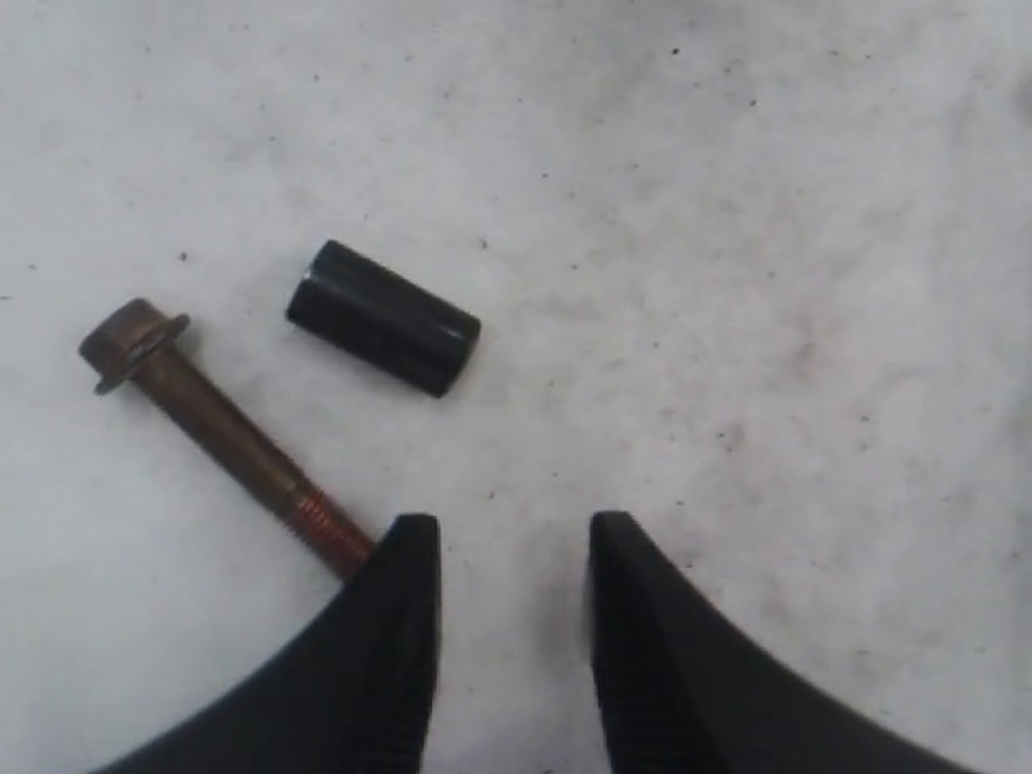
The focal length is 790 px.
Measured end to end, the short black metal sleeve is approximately 0.03 m.
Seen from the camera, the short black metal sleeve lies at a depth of 0.15 m.
